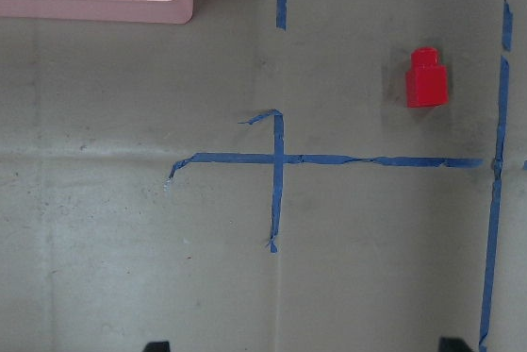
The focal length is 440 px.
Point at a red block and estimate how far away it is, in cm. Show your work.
Position in the image: (425, 77)
Edges: (424, 47), (428, 105)
Size in the image = √((428 − 424)² + (105 − 47)²) = 58 px
Actual size ≈ 5.9 cm
Depth = focal length × actual size ÷ size in the image = 440 × 5.9 ÷ 58 = 44.8 cm
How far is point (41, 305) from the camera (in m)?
0.482
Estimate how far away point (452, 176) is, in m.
0.477
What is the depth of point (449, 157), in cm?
47.5
